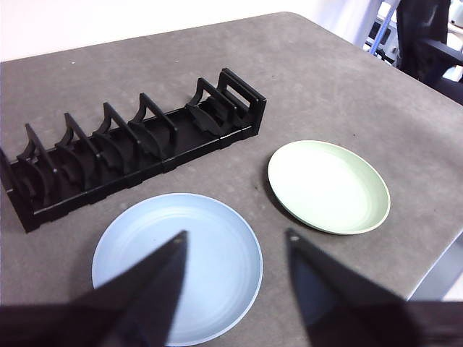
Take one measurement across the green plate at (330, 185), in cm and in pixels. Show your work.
True span ≈ 20.0 cm
Edge pixels: (270, 159), (386, 217)
Span in the image = √((386 - 270)² + (217 - 159)²) = 130 px
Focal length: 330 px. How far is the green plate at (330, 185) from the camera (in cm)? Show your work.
Distance from the camera = focal length × true span / span in the image = 330 × 20.0 / 130 = 50.8 cm
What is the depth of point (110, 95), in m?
0.63
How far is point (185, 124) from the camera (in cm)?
59.8
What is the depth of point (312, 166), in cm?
58.1
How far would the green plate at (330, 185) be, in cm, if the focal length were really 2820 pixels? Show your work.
Distance from the camera = focal length × true span / span in the image = 2820 × 20.0 / 130 = 433.8 cm
